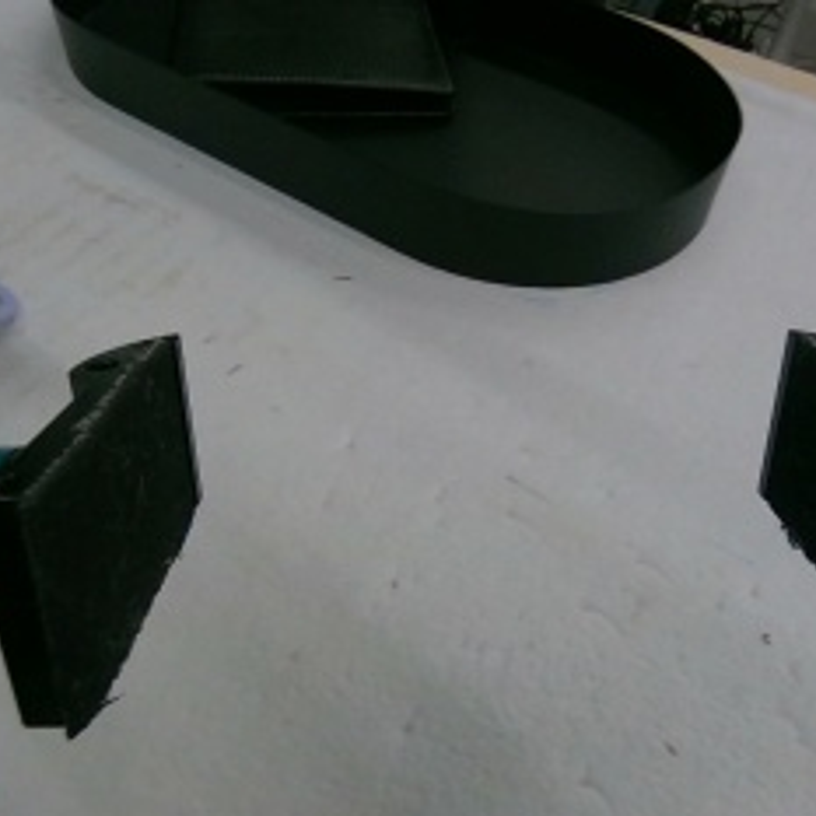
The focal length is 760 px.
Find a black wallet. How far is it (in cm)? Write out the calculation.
Position in the image: (309, 57)
Opposite edges: (173, 57), (443, 57)
Span in pixels = 443 - 173 = 270 px
True span: about 10.9 cm
Depth = focal length * true span / span in pixels = 760 * 10.9 / 270 = 30.7 cm
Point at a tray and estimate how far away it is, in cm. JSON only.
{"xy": [541, 190], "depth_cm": 28.5}
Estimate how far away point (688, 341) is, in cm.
23.9
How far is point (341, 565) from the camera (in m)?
0.181
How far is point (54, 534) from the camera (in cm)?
7.3
